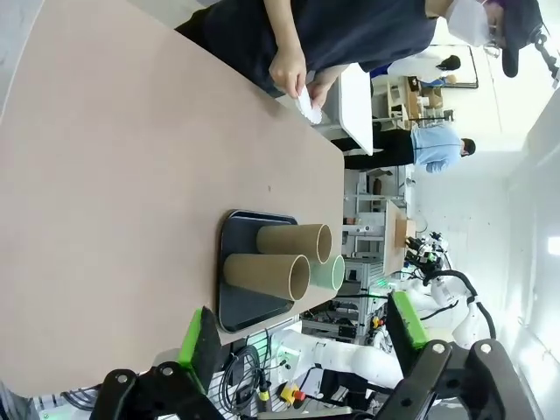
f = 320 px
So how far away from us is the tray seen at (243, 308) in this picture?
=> 688 mm
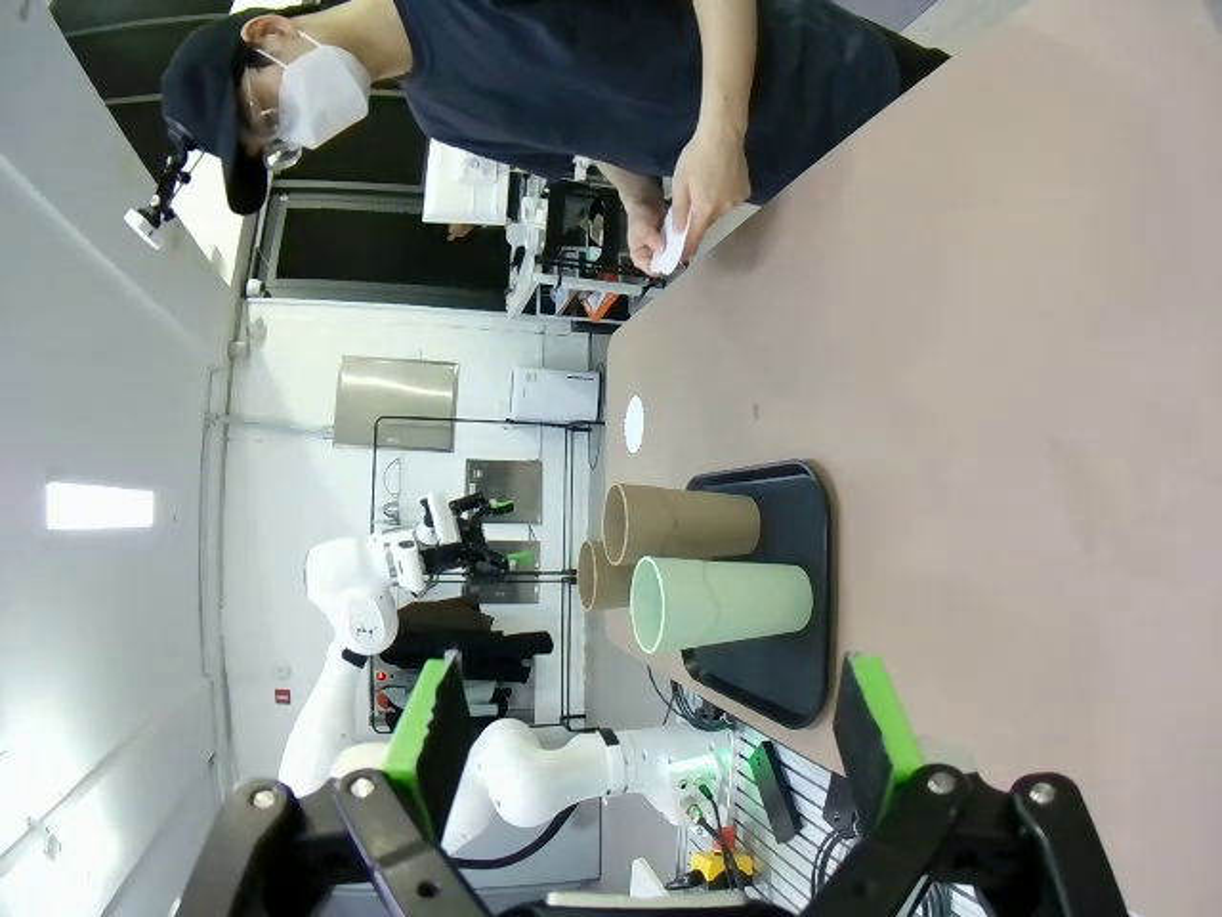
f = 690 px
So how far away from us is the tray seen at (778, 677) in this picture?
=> 685 mm
